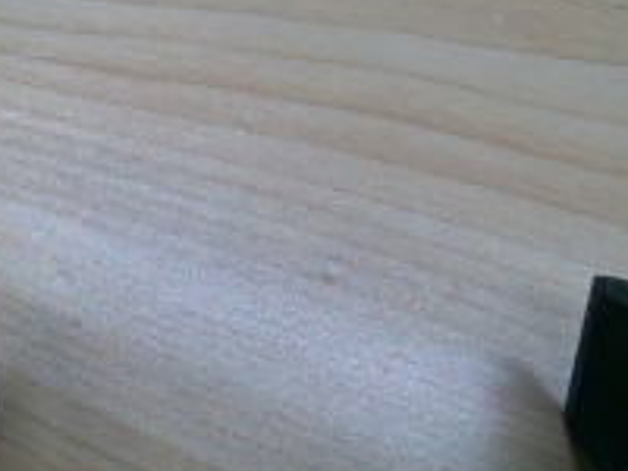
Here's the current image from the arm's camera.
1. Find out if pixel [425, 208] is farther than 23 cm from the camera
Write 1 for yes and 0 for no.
0
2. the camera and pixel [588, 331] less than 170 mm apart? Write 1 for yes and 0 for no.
1
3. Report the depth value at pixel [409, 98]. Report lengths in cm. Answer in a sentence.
Pixel [409, 98] is at a depth of 13.1 cm.
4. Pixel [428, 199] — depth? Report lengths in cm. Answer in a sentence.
Relative to the camera, pixel [428, 199] sits at a depth of 12.0 cm.
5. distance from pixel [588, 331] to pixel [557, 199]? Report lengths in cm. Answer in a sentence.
Between pixel [588, 331] and pixel [557, 199], the distance is 4.1 cm.
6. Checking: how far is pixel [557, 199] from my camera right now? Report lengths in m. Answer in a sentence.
From the lens, pixel [557, 199] is about 0.123 m away.
